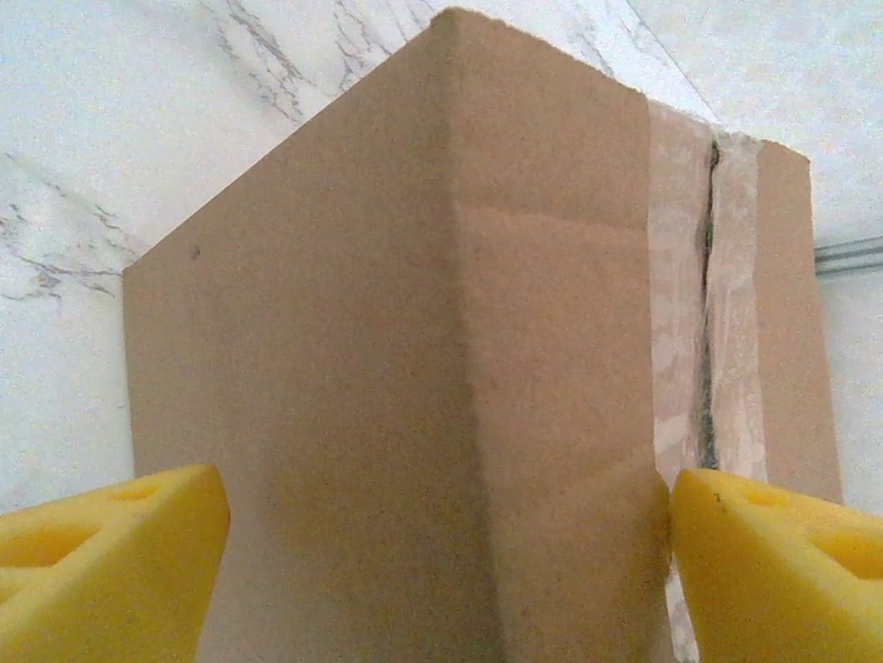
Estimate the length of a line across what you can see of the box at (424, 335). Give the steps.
True span ~ 20.0 cm
Edges: (127, 337), (820, 334)
Apparent span = sqrt((820 - 127)**2 + (337 - 334)**2) = 693 px
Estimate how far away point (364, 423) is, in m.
0.086
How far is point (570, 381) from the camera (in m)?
0.083
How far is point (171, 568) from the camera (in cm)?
7.8
